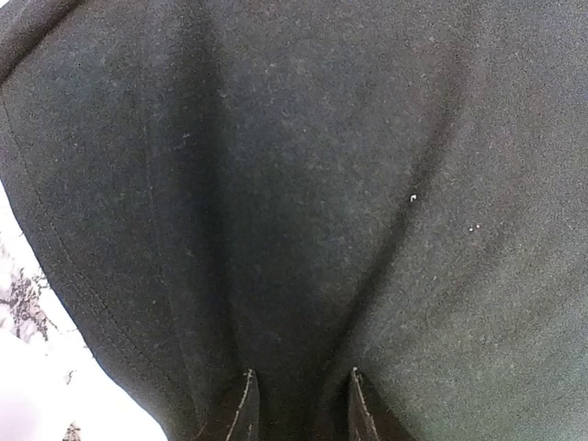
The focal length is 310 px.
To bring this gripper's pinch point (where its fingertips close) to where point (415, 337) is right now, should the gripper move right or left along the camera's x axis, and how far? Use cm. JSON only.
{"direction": "right", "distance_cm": 3.7}

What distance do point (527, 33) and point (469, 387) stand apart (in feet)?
0.491

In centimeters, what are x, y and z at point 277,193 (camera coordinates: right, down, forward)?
(-0.7, -1.0, 9.4)

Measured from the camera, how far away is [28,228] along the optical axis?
96 millimetres

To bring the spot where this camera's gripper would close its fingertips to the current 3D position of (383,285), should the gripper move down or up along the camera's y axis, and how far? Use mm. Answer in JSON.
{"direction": "up", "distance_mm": 35}

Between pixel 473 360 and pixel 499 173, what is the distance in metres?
0.067

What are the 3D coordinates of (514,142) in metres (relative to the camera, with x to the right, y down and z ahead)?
(0.079, -0.031, 0.093)

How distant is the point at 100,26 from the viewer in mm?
96

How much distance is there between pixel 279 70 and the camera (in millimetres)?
94

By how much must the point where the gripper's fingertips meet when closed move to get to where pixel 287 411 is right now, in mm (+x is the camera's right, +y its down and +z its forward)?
(-5, 10, 1)

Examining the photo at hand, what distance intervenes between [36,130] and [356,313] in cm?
14.9

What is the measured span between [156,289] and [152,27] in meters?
0.100

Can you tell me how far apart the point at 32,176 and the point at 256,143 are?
0.326ft

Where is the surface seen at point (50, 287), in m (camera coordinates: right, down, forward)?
(-0.101, 0.025, 0.096)

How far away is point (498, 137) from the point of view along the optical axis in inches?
3.66

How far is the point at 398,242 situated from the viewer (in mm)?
93

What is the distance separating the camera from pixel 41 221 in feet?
0.315

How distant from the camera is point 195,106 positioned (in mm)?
95

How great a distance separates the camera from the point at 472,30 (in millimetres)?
94

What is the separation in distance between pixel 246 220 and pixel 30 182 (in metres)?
0.099

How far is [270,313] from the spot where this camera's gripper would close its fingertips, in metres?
0.028

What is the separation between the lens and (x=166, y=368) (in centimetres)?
9.4
